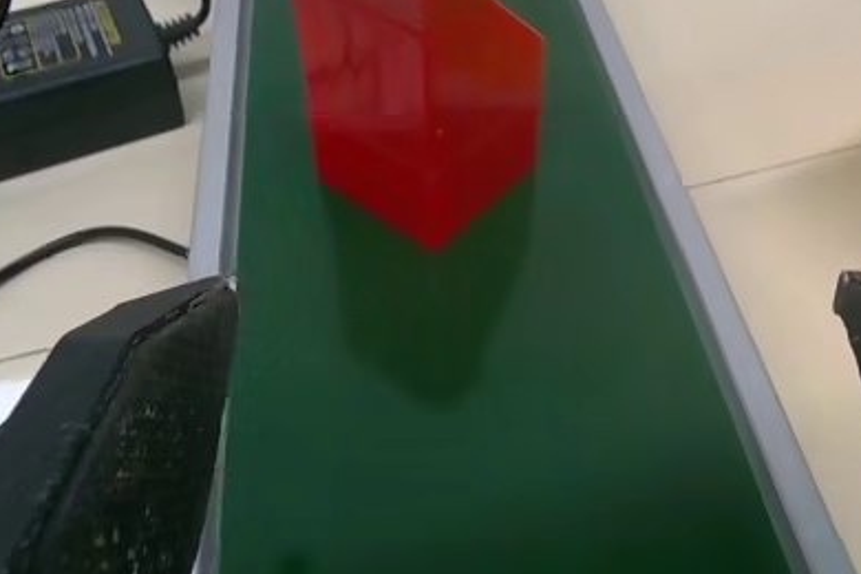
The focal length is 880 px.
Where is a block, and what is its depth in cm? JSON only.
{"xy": [411, 47], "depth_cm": 14.3}
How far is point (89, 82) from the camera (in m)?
0.281
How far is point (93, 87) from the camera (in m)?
0.283
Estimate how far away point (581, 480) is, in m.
0.133
